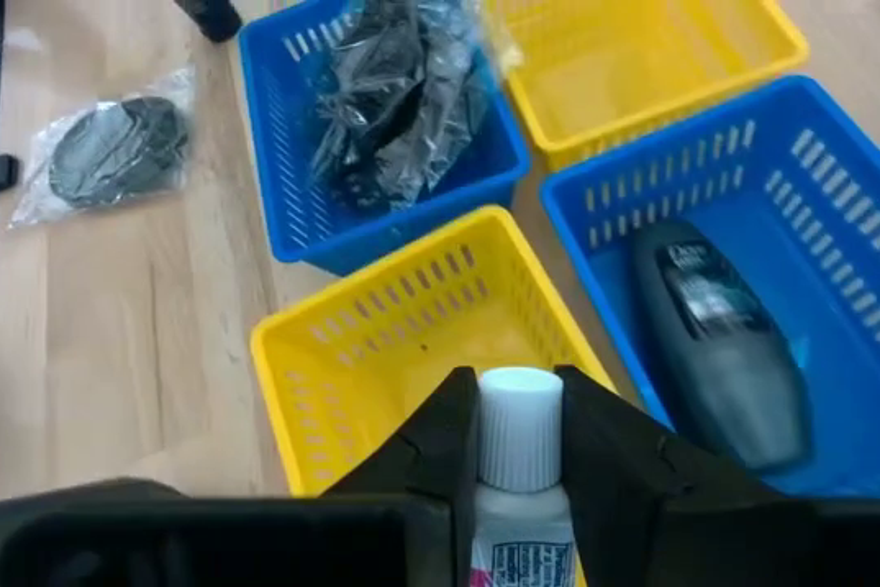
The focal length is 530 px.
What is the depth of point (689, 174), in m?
0.224
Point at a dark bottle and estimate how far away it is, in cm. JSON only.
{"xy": [731, 386], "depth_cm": 17.7}
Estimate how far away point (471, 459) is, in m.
0.076
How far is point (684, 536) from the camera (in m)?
0.052
